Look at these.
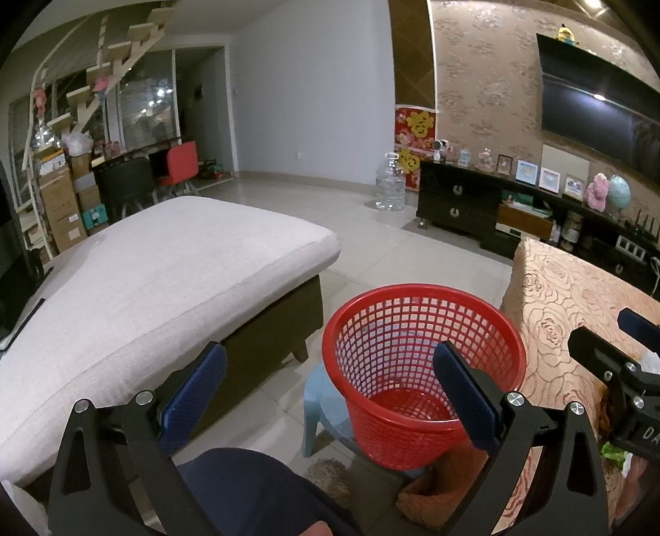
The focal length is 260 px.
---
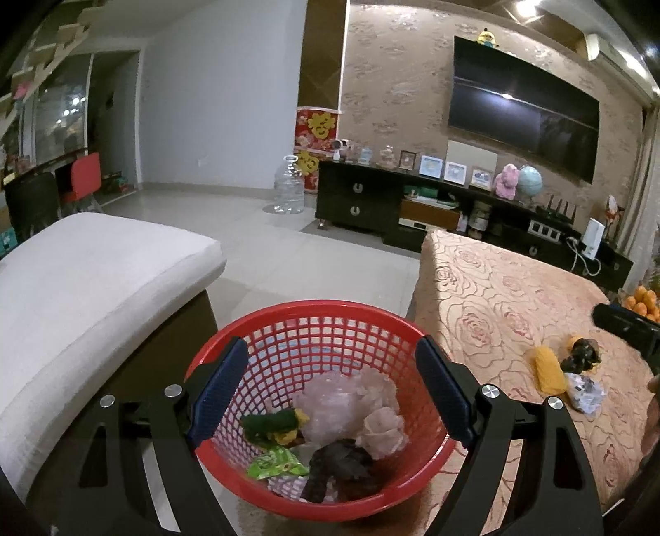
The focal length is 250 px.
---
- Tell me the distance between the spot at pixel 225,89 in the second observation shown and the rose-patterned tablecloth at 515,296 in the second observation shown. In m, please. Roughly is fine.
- 2.53 m
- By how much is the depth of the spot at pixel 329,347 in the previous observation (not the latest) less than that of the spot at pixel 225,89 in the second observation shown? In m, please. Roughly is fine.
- 1.48 m
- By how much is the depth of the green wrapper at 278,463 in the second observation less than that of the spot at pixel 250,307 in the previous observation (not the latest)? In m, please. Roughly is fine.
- 0.24 m
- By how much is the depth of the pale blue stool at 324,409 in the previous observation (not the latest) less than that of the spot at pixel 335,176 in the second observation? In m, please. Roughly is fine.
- 1.04 m
